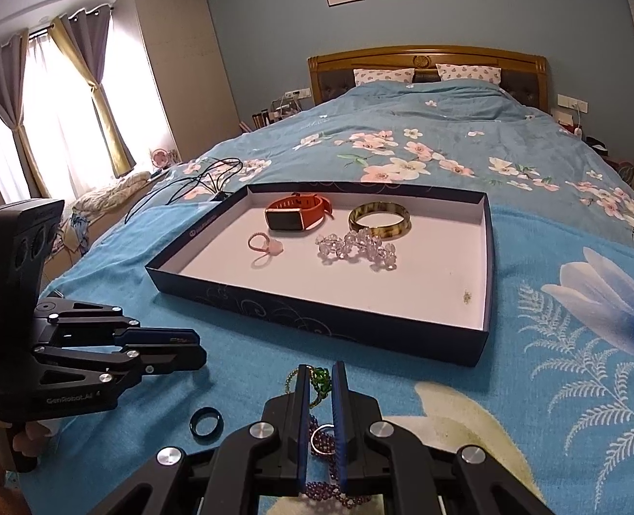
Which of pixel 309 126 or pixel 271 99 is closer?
pixel 309 126

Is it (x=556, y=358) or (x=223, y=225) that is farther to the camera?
(x=223, y=225)

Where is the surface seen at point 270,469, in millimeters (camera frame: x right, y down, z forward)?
(-12, 53, 61)

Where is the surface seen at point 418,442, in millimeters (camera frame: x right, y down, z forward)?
(28, 49, 66)

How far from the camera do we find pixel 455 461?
0.058m

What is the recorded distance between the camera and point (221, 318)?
22.6cm

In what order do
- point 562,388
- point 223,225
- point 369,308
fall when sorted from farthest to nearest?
point 223,225 > point 369,308 > point 562,388

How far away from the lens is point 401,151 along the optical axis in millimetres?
653

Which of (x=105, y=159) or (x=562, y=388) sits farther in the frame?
(x=105, y=159)

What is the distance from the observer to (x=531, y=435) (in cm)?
10.3

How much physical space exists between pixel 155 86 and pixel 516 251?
2651 millimetres

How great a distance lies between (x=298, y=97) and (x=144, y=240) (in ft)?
7.810

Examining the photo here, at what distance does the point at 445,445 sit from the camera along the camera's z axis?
4.52 inches

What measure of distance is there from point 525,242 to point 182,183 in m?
1.016

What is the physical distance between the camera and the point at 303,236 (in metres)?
0.299

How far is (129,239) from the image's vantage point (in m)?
0.425

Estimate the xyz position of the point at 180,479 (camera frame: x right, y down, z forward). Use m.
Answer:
(-0.034, 0.053, 0.052)

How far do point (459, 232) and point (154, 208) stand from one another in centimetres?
53.4

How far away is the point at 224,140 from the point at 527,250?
9.529 feet

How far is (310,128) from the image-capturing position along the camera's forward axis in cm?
104.5

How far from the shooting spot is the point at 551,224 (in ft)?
0.783

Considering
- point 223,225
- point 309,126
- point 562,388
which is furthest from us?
point 309,126

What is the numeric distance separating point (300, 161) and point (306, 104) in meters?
2.036
